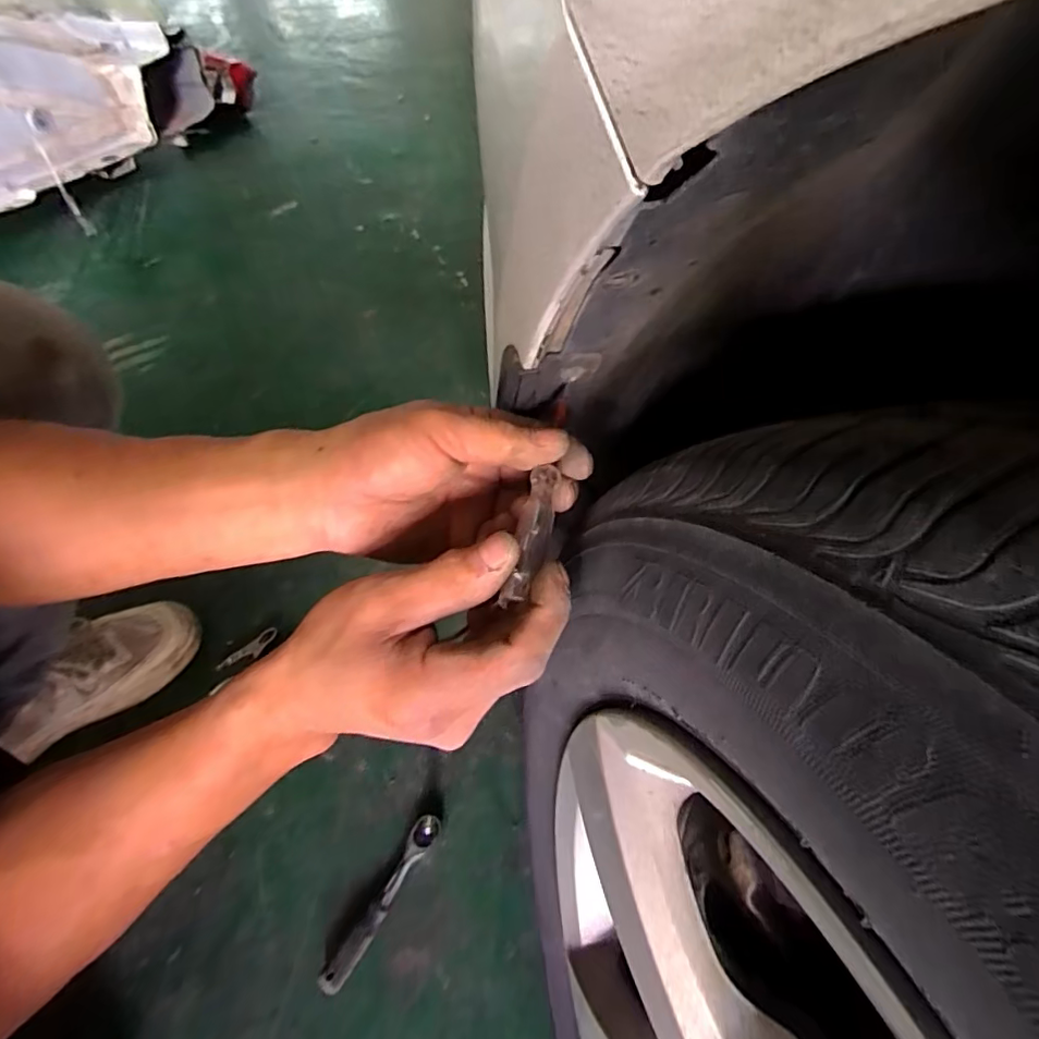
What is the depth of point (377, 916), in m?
0.52
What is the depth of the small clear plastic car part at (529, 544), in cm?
27.4
